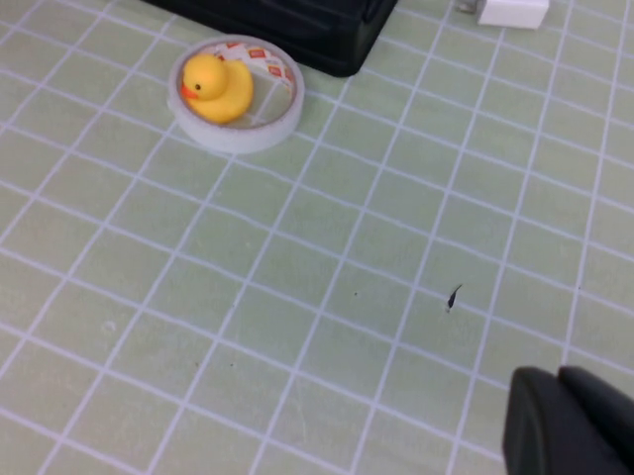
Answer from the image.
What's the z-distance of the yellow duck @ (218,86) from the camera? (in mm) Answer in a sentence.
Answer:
The picture puts the yellow duck @ (218,86) at a depth of 395 millimeters.
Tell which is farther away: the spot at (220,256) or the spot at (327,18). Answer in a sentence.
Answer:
Of the spot at (220,256) and the spot at (327,18), the camera is farther from the spot at (327,18).
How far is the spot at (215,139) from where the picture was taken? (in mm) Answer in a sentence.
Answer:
The distance from the camera to the spot at (215,139) is 402 millimeters.
